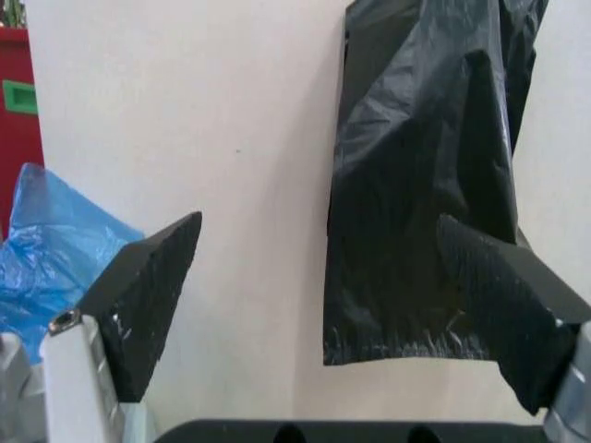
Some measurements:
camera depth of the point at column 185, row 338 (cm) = 53.5
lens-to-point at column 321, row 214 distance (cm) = 51.0
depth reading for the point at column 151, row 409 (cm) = 56.1
